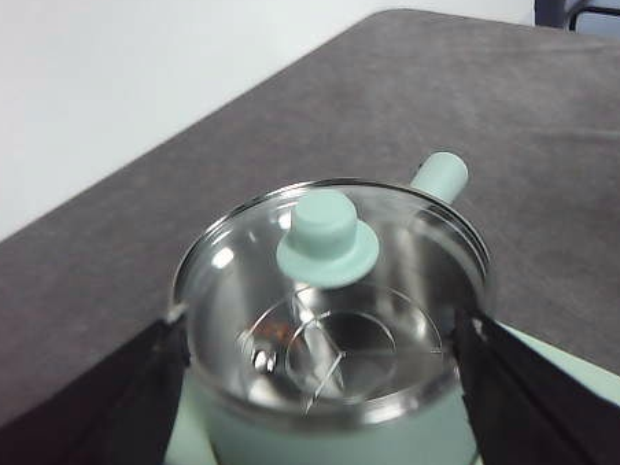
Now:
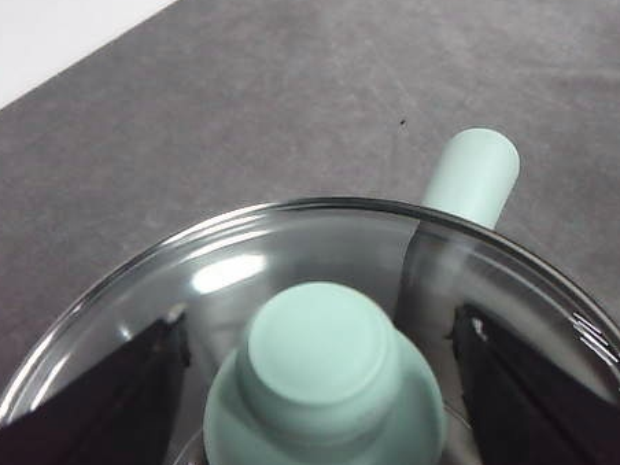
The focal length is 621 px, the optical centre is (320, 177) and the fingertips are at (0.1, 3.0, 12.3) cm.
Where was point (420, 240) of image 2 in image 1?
[394, 202]
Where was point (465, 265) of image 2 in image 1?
[417, 214]
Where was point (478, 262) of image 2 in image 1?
[424, 213]
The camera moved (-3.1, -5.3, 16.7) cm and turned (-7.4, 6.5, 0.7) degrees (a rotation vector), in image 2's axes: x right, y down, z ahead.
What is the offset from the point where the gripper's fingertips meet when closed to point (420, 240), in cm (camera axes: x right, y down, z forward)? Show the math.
In image 1: (394, 202)
Lens distortion: small
Without the rotation = (394, 202) rotated by (7.4, -6.5, -0.7) degrees = (323, 121)
Parallax in y = 121 - 240 = -119 px
Pixels from centre = 121 - 177 = -56 px
Depth = (focal length * move down - pixels from centre * move ahead) / parallax = (621 * (-5.3) - (-56) * 16.7) / (-119) = (-3291.3 - (-935.2)) / (-119) = -2356.1 / (-119) = 19.8 cm
Right of the camera = (x - centre x) * depth / focal length = (420 - 320) * 19.8 / 621 = 3.2 cm
Down from the camera = (y - centre y) * depth / focal length = (240 - 177) * 19.8 / 621 = 2.0 cm
From the fingertips = (right, down, depth) - fingertips = (3.2, 2.0, 19.8) - (0.1, 3.0, 12.3) = (3.1, -1.0, 7.5) cm
Between the fingers? no
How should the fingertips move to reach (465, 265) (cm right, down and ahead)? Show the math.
In image 1: (417, 214)
Lens distortion: small
Without the rotation = (417, 214) rotated by (7.4, -6.5, -0.7) degrees = (346, 133)
Parallax in y = 133 - 265 = -132 px
Pixels from centre = 133 - 177 = -44 px
Depth = (focal length * move down - pixels from centre * move ahead) / parallax = (621 * (-5.3) - (-44) * 16.7) / (-132) = (-3291.3 - (-734.8)) / (-132) = -2556.5 / (-132) = 19.4 cm
Right of the camera = (x - centre x) * depth / focal length = (465 - 320) * 19.4 / 621 = 4.5 cm
Down from the camera = (y - centre y) * depth / focal length = (265 - 177) * 19.4 / 621 = 2.7 cm
From the fingertips = (right, down, depth) - fingertips = (4.5, 2.7, 19.4) - (0.1, 3.0, 12.3) = (4.4, -0.3, 7.1) cm
Between the fingers? no
